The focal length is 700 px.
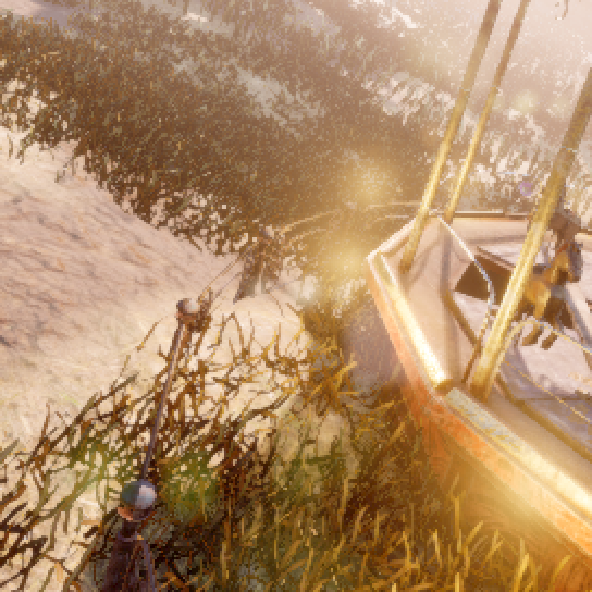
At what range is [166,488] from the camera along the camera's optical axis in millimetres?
4571

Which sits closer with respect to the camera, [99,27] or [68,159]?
[68,159]

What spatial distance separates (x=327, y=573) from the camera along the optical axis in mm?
4552

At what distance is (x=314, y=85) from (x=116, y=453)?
14.0 m

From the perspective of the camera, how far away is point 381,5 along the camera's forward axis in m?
33.1

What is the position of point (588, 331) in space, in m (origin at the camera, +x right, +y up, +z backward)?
(2.65, -0.33, -6.05)

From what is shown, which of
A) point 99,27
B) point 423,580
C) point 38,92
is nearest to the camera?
point 423,580

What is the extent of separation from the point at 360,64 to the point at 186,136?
505 inches

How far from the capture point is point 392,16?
3459 centimetres

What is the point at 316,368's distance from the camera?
6.11 meters

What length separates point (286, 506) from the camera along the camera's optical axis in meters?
4.45

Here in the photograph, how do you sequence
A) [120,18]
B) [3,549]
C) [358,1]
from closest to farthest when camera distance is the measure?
[3,549]
[120,18]
[358,1]

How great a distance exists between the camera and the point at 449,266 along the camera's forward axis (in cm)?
681

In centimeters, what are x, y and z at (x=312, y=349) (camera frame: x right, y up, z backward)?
(20, -46, -677)

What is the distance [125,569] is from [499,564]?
206cm

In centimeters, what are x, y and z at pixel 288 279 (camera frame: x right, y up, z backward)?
(-4, 25, -879)

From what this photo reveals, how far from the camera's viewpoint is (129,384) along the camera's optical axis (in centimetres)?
524

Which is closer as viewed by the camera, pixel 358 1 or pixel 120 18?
pixel 120 18

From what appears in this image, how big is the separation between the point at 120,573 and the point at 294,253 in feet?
18.3

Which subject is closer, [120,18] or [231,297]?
[231,297]

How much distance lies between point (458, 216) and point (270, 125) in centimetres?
488

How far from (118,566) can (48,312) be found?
211 centimetres

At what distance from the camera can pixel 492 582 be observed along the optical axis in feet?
14.7
